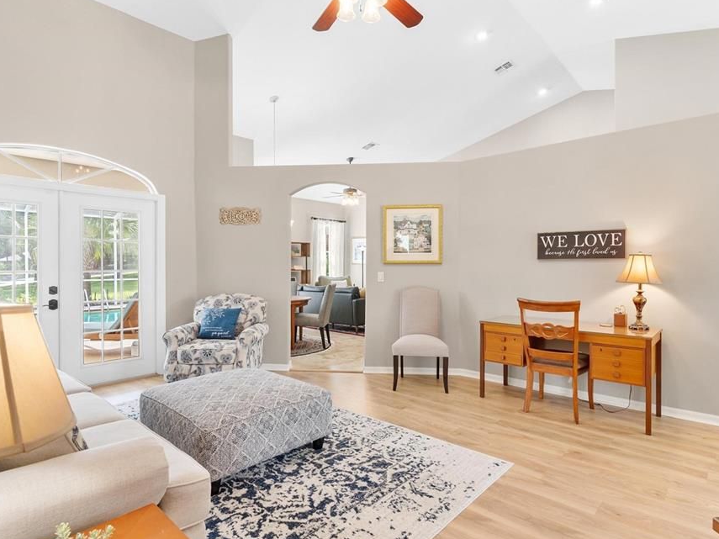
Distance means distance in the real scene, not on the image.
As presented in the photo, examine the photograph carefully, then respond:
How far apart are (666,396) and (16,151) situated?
604cm

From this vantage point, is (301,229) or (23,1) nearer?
(23,1)

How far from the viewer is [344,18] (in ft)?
8.57

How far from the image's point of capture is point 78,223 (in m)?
4.12

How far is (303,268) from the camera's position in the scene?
10.2 meters

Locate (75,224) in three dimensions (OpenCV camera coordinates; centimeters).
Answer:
(-280, -45, 410)

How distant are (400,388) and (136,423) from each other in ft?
8.87

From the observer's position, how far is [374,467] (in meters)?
2.61

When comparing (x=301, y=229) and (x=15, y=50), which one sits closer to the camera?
(x=15, y=50)

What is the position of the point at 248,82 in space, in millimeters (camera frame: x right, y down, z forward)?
(-1455, -2447, 5480)

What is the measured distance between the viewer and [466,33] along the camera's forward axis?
501 cm

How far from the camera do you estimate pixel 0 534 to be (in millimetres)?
990

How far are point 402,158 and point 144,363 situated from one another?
237 inches

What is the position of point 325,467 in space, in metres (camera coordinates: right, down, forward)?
(-0.21, 1.23, 2.61)

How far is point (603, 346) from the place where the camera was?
133 inches

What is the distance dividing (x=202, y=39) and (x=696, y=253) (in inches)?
214

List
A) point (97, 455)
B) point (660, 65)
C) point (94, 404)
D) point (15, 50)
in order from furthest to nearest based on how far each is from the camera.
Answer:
1. point (660, 65)
2. point (15, 50)
3. point (94, 404)
4. point (97, 455)

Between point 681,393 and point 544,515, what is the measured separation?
2.19 meters

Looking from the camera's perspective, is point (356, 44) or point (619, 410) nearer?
point (619, 410)

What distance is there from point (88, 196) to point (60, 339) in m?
1.43

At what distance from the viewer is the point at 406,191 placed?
486 centimetres

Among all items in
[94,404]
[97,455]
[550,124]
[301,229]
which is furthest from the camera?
[301,229]

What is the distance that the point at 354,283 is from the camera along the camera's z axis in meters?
11.5
